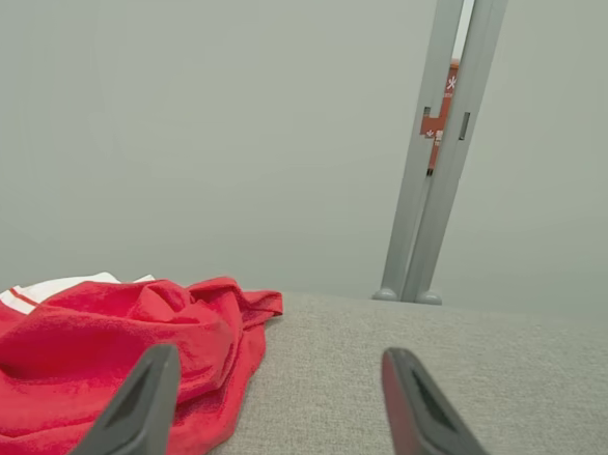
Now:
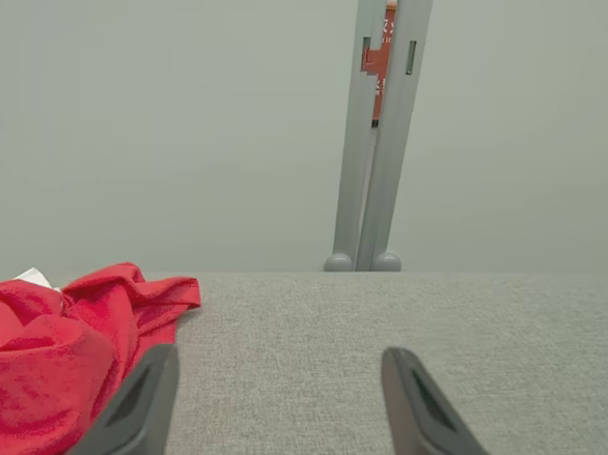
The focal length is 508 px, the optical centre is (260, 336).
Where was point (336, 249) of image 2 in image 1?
[384, 285]
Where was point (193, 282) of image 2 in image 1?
[278, 296]
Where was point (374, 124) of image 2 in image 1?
[428, 173]
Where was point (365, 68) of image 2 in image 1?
[424, 132]
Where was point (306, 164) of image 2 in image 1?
[365, 208]
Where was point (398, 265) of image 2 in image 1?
[439, 302]
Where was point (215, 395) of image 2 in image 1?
[296, 377]
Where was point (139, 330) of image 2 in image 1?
[243, 325]
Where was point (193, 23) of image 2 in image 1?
[281, 85]
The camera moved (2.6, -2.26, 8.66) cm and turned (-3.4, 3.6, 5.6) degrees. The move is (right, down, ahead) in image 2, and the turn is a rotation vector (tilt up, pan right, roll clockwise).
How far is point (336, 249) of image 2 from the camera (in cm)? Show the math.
In image 1: (384, 285)
Lens distortion: small
With the camera's turn undone = (384, 285) rotated by (3.4, -3.6, -5.6) degrees = (345, 245)
Disparity in x = 345 - 336 = 9 px, too small to triangulate
Depth ≈ 68.9 cm
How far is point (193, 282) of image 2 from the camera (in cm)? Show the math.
In image 1: (278, 296)
Lens distortion: small
With the camera's turn undone = (278, 296) rotated by (3.4, -3.6, -5.6) degrees = (241, 266)
Disparity in x = 241 - 193 = 48 px
Pixels from centre = 241 - 260 = -19 px
Depth = (focal length * move right - pixels from centre * move ahead) / disparity = (508 * 2.6 - (-19) * 8.66) / 48 = (1320.8 - (-164.54)) / 48 = 1485.34 / 48 = 30.9 cm
